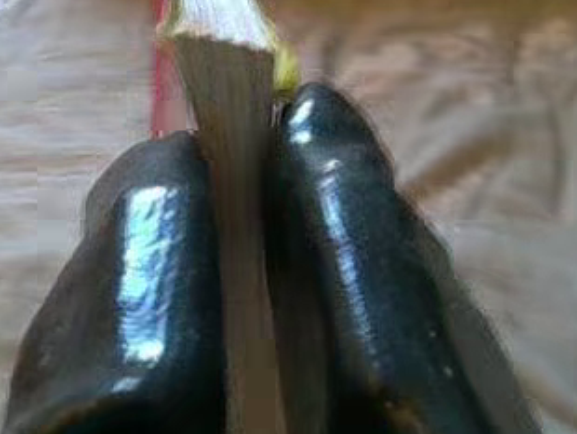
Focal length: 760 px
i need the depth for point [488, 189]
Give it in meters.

It's 0.478 m away.

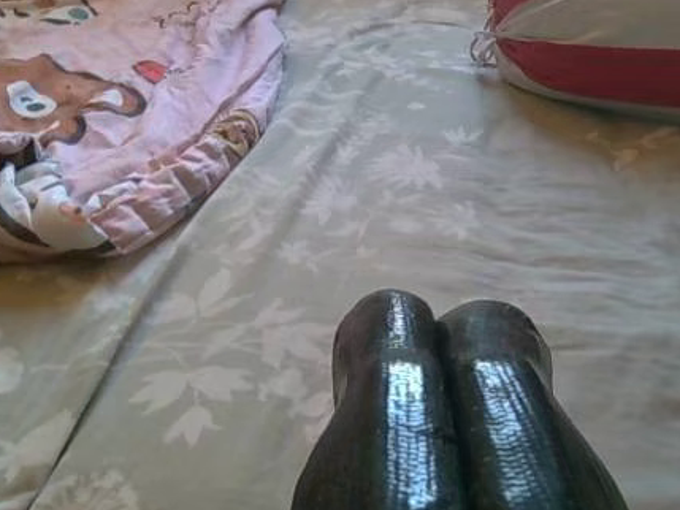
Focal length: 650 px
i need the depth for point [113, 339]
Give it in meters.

It's 0.466 m away.

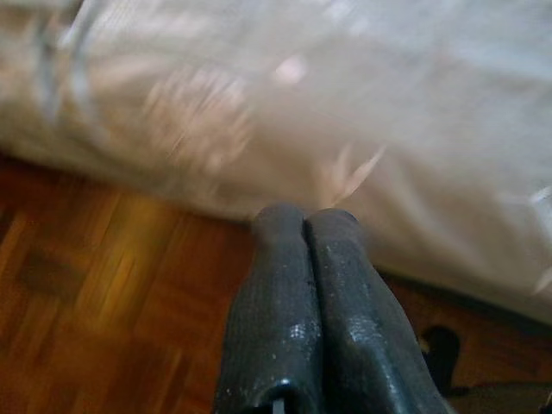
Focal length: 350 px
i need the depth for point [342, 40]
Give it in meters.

It's 0.281 m away.

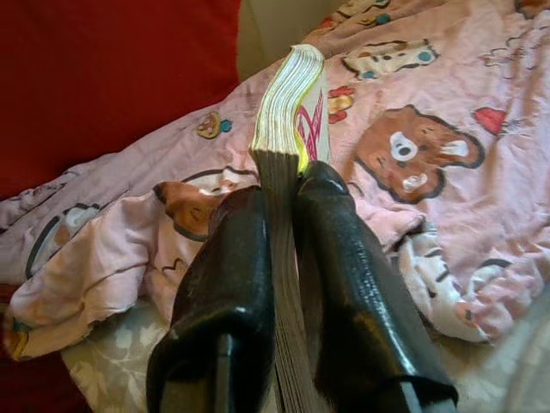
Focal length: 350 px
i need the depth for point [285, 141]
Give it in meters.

It's 0.097 m away.

